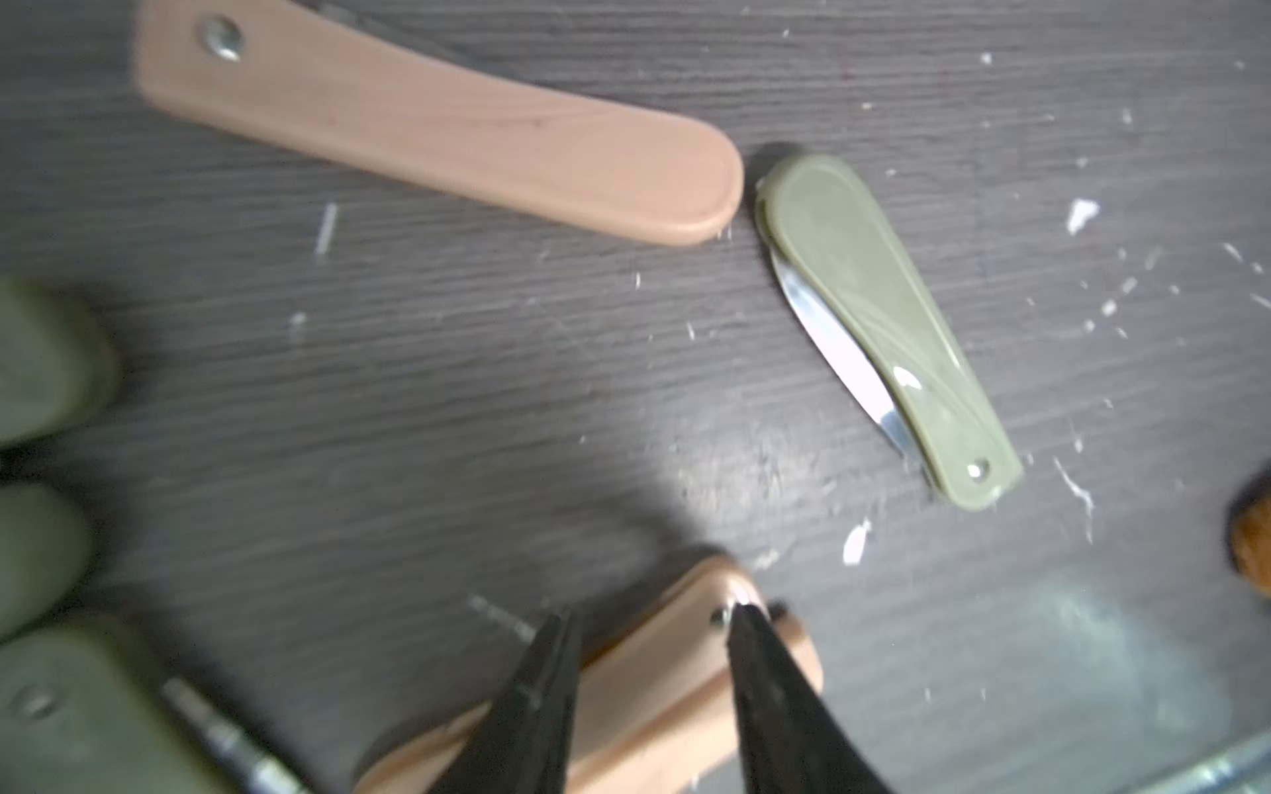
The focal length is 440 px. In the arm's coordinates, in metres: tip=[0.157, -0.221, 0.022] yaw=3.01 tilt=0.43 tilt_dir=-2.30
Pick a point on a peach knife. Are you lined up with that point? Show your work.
Peach knife: at (641, 695)
Spot straight below the gripper: (637, 606)
Error right in the image ≈ -0.001 m
Error up in the image ≈ -0.016 m
Image right, in the arm's axes = (cos(yaw), sin(yaw)) = (cos(3.01), sin(3.01)) = (-0.991, 0.131)
Image up, in the arm's axes = (-sin(yaw), cos(yaw)) = (-0.131, -0.991)
Move = error right × image right + error up × image up = -0.001 × (-0.991, 0.131) + (-0.016) × (-0.131, -0.991) = (0.003, 0.016) m
New position = tip + move = (0.157, -0.221) + (0.003, 0.016) = (0.160, -0.205) m
Distance to move = √(0.003² + 0.016²) = 0.016 m
Lined up (within 0.02 m)? 0.016 < 0.02, so yes
